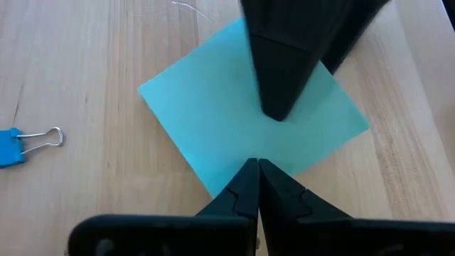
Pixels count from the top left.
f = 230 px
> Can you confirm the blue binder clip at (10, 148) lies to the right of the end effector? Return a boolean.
False
